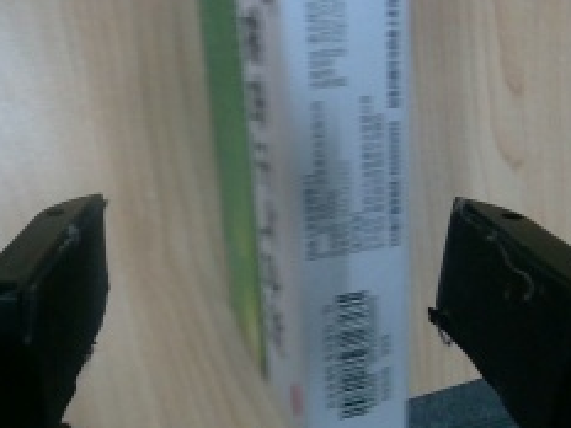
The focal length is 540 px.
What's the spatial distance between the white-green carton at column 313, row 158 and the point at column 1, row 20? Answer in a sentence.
The estimated distance from the point at column 1, row 20 to the white-green carton at column 313, row 158 is 0.125 m.
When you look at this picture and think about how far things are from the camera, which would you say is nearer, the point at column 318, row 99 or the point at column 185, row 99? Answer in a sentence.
In the comparison between the point at column 318, row 99 and the point at column 185, row 99, the closer to the camera is the point at column 318, row 99.
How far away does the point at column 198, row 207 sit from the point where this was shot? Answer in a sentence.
As far as I can tell, the point at column 198, row 207 is 0.212 m from the camera.
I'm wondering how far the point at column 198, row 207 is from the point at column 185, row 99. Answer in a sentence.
From the point at column 185, row 99 to the point at column 198, row 207 it is 0.043 m.
